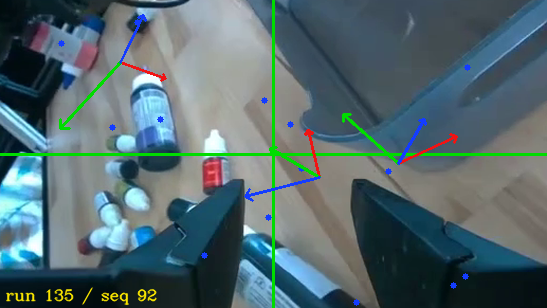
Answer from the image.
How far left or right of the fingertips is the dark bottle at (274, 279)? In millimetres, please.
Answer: Left by 10 millimetres.
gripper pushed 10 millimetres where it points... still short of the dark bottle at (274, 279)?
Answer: Yes.
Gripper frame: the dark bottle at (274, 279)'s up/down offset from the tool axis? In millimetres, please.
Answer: Down by 61 millimetres.
